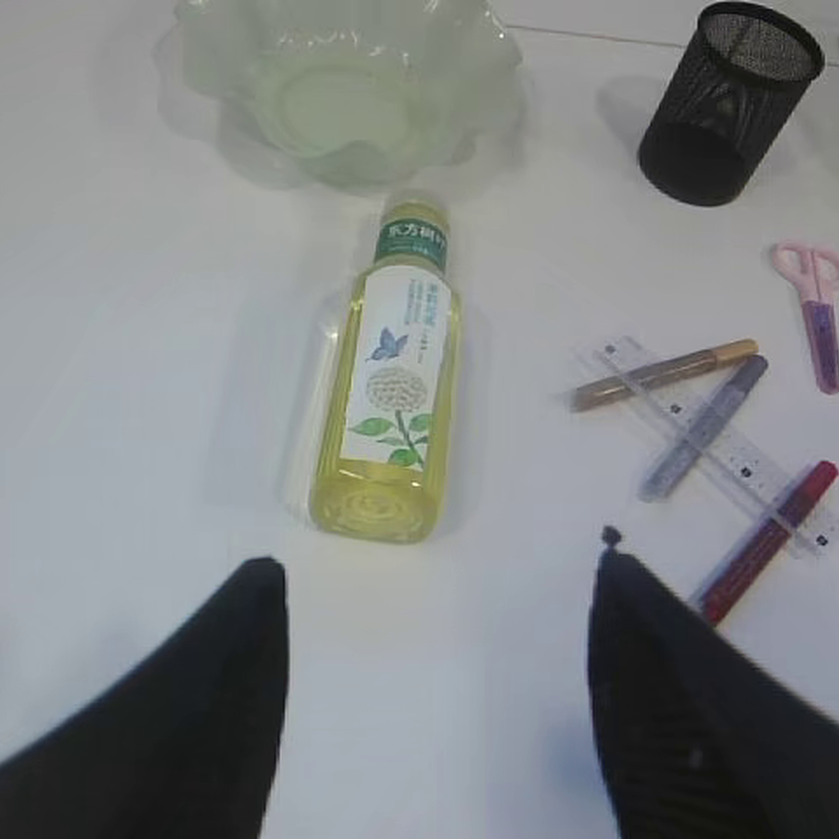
Keeping the ruler at [747, 476] where it is, which way must the bottle at [385, 437] be moved to reach it, right or left?
Right.
Does the bottle at [385, 437] come in wider than 4 cm? (yes/no)
Yes.
